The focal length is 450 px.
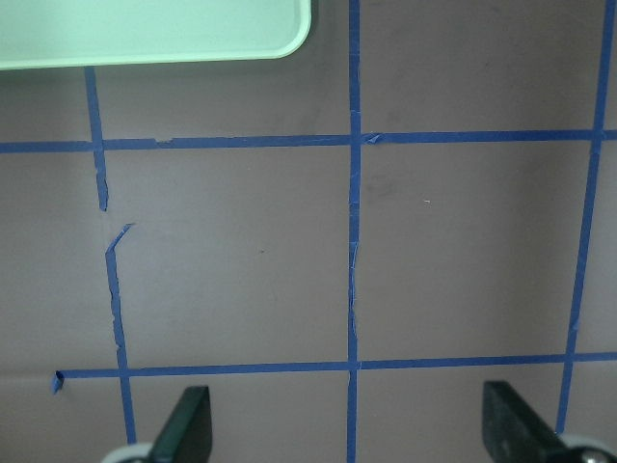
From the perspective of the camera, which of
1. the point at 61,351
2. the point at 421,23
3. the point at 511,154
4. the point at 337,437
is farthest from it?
the point at 337,437

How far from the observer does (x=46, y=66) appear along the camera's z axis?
0.392 m

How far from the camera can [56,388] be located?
1.562 feet

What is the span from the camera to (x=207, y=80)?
1.356 ft

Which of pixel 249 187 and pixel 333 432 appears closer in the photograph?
pixel 249 187

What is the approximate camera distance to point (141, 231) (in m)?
0.443

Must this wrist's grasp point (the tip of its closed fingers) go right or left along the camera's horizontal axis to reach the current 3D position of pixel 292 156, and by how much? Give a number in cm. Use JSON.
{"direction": "left", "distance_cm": 2.9}

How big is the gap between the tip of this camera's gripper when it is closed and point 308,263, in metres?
0.298

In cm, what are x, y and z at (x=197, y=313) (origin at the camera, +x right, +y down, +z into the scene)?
(-11.7, 8.3, 46.4)

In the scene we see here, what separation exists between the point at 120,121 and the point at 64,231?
4.91 inches

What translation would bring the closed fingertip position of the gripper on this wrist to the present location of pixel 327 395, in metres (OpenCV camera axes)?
(0.007, 0.121, 0.331)

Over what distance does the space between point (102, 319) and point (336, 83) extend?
335 millimetres

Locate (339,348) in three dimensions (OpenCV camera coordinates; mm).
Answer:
(32, 124, 479)

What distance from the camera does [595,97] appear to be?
42.8 centimetres

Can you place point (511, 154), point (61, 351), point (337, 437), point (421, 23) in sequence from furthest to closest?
point (337, 437)
point (61, 351)
point (511, 154)
point (421, 23)

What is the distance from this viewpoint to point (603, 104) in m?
0.430

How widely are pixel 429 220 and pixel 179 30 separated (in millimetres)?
295

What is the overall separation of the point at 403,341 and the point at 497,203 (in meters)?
0.174

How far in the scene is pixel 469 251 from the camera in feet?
1.507

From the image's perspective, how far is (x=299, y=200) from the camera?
0.442 meters

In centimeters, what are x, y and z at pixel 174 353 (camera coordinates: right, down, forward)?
(-14.4, 12.8, 47.4)

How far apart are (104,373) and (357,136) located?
0.362 m

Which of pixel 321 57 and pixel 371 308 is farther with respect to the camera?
pixel 371 308

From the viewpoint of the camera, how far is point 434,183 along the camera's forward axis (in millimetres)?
442

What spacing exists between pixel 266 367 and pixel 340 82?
11.90 inches

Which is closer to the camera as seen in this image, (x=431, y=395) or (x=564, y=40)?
(x=564, y=40)

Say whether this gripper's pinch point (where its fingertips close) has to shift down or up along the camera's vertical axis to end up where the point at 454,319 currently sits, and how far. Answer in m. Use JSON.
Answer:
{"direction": "down", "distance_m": 0.034}
